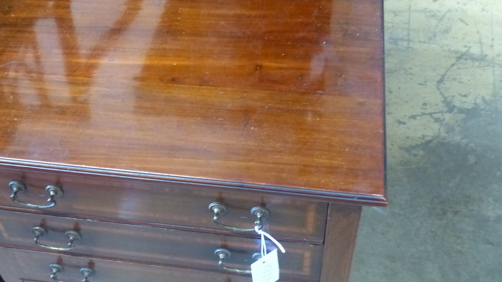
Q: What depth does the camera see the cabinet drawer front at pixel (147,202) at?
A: Roughly 109.4 centimetres from the viewpoint.
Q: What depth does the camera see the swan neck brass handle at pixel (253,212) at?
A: Roughly 105.2 centimetres from the viewpoint.
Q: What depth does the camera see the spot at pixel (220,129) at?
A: Roughly 103.5 centimetres from the viewpoint.
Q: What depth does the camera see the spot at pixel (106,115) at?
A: Roughly 106.7 centimetres from the viewpoint.
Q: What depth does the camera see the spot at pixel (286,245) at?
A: Roughly 110.4 centimetres from the viewpoint.
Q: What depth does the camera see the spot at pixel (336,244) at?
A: Roughly 107.8 centimetres from the viewpoint.
